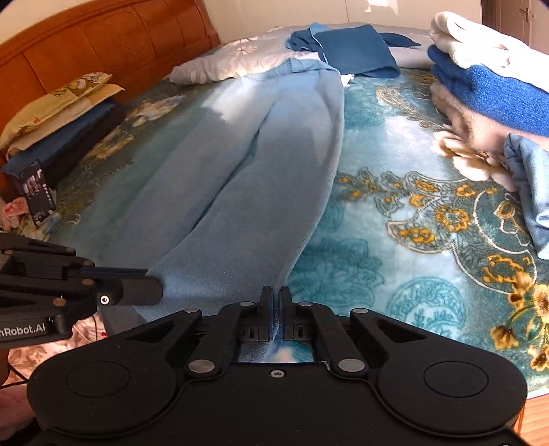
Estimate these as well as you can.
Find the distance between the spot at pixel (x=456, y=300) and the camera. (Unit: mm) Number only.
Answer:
168
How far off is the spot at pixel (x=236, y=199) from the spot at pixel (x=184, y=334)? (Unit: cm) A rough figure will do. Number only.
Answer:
20
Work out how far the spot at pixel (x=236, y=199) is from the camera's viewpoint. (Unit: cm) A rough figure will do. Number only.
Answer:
26
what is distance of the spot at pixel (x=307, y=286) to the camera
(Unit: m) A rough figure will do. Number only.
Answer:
0.21
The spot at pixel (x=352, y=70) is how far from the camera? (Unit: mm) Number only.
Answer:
492
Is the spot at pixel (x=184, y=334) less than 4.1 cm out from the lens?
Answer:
nope
